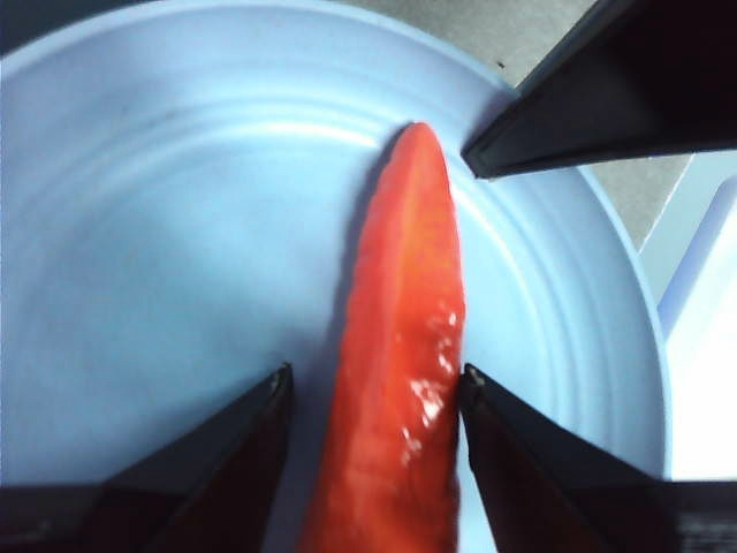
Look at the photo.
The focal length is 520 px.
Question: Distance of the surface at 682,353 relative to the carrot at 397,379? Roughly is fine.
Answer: Around 242mm, point to point.

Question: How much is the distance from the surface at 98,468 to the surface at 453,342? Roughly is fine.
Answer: Close to 85mm.

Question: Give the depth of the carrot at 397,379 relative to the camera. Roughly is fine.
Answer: I'd estimate 118mm.

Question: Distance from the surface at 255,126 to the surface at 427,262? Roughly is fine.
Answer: Straight line: 55mm.

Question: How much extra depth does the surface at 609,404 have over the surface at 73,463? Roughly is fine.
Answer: Looks like 42mm.

